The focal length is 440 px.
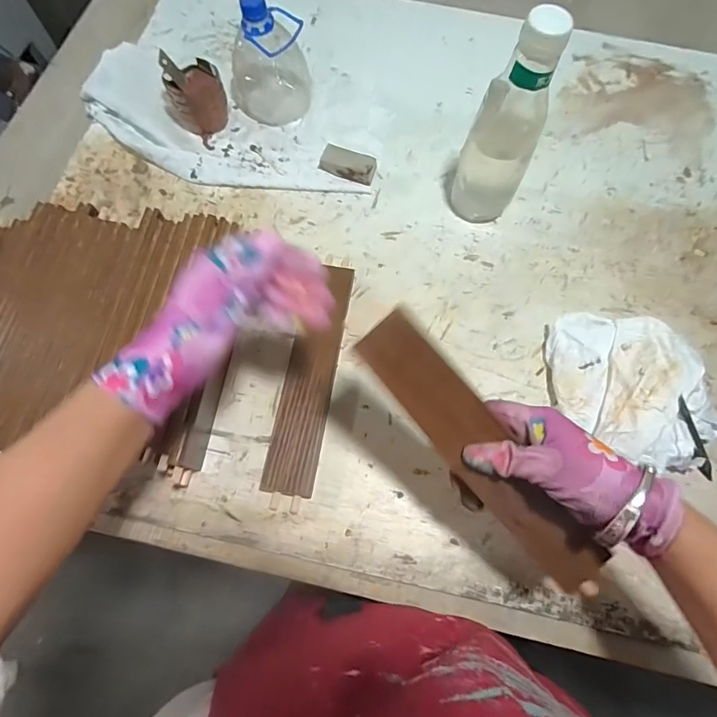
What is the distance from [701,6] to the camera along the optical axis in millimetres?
689

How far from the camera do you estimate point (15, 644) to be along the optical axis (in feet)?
4.192

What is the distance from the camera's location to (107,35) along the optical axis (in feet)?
2.175

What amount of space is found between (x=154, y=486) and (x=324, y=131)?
49.1 cm

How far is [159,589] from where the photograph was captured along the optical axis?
1311 millimetres

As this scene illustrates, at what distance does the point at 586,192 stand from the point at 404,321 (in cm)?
43.3

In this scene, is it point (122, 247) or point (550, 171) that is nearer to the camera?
point (122, 247)

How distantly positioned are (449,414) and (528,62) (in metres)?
0.324

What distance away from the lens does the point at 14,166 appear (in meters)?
0.590

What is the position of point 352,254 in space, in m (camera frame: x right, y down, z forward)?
(-0.007, -0.128, 0.538)

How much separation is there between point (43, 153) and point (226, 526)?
554 millimetres

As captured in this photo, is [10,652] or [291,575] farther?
[10,652]

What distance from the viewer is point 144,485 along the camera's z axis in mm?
454

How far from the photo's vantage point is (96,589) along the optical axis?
1331 mm

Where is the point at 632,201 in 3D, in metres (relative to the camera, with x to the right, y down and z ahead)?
(0.368, -0.210, 0.575)

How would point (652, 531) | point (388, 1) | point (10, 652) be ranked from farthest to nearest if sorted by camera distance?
point (10, 652) → point (388, 1) → point (652, 531)

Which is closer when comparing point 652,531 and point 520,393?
point 652,531

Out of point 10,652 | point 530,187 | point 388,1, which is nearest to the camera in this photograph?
point 530,187

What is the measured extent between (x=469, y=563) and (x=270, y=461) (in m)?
0.219

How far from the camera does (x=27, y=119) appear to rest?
600 millimetres

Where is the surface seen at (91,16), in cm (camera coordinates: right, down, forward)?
(-40.9, -52.5, 67.2)

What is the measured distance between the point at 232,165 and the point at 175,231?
14.2cm

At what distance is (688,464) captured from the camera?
433 mm
